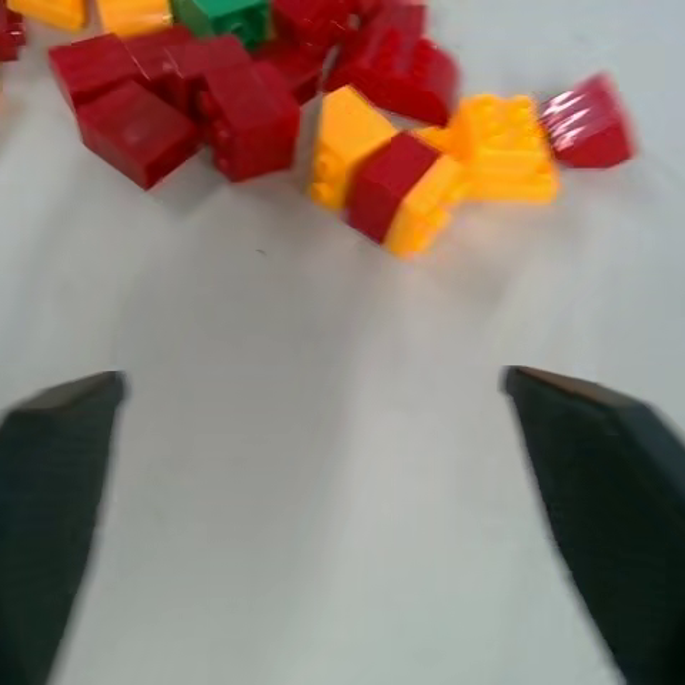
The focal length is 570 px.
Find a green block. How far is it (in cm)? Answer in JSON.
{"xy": [240, 22], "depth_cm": 23.2}
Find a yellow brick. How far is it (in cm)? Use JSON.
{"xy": [354, 129], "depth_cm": 20.8}
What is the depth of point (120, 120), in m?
0.214
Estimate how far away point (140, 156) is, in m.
0.210
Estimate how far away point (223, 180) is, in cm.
22.7
